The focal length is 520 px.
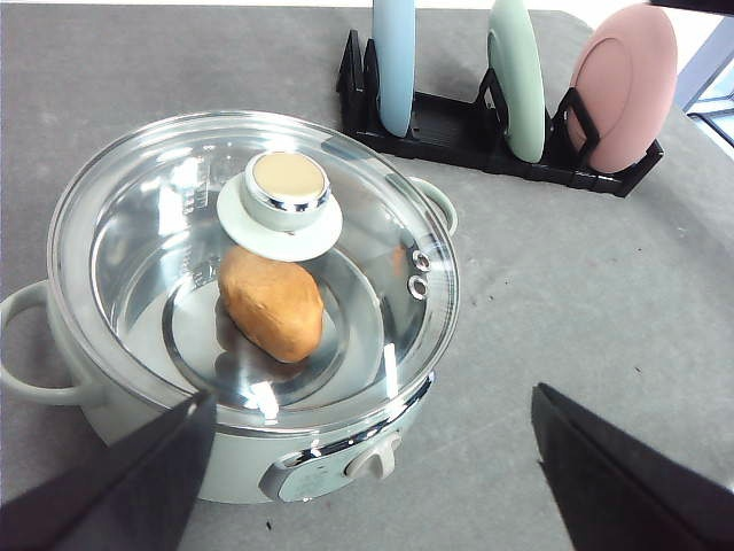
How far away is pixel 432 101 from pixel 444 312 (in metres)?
0.449

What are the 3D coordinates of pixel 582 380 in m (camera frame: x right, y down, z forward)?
(0.196, 0.103, 0.511)

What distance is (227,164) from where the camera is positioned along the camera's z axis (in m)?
0.386

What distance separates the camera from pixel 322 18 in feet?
2.574

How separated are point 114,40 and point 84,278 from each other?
45.9 centimetres

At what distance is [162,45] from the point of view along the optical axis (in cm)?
63.6

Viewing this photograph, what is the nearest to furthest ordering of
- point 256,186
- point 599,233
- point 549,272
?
point 256,186 < point 549,272 < point 599,233

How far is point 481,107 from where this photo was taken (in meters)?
0.707

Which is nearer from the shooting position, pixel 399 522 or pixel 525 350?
pixel 399 522

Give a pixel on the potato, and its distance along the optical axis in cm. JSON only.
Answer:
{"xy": [273, 302], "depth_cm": 33.8}

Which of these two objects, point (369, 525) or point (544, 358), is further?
point (544, 358)

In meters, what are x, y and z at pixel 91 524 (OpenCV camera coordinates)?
(-0.043, 0.037, 0.077)

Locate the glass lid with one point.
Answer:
(148, 231)

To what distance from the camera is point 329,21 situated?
785 millimetres

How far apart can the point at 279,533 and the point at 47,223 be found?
1.052 ft

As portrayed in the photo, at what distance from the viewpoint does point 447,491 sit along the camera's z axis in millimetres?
407

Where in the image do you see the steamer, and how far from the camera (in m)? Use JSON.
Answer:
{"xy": [248, 304], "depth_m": 0.342}

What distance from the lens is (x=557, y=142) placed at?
71.9 centimetres

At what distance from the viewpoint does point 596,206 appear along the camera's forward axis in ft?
2.288
